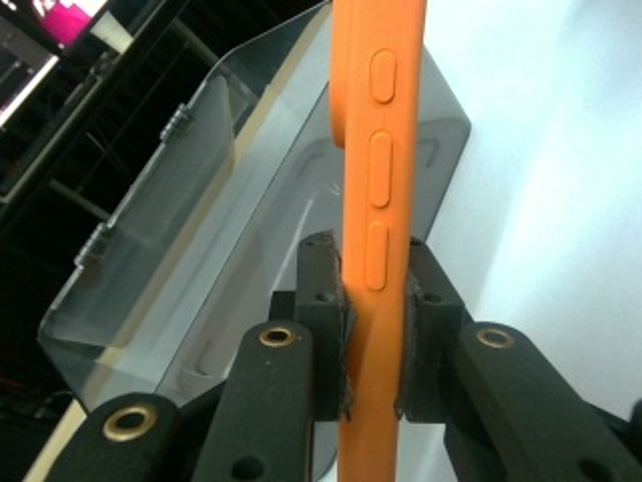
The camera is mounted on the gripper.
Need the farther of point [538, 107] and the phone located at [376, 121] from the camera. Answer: point [538, 107]
